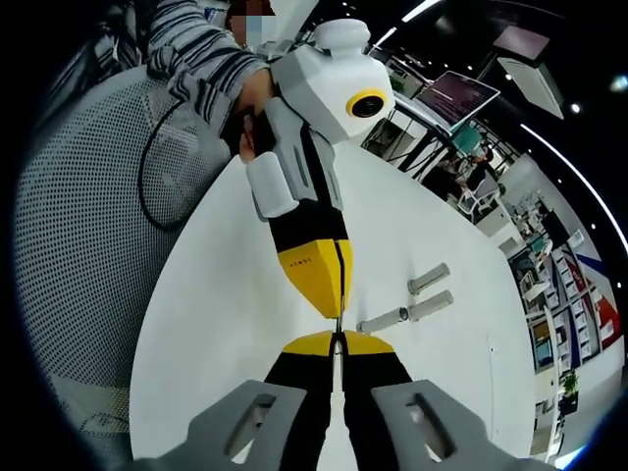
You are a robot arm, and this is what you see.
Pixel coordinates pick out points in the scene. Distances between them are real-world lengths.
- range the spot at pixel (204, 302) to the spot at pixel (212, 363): 0.054 m
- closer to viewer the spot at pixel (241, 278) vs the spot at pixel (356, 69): The spot at pixel (356, 69)
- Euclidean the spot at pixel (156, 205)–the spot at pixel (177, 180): 0.040 m
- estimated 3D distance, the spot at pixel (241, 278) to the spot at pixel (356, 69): 0.190 m
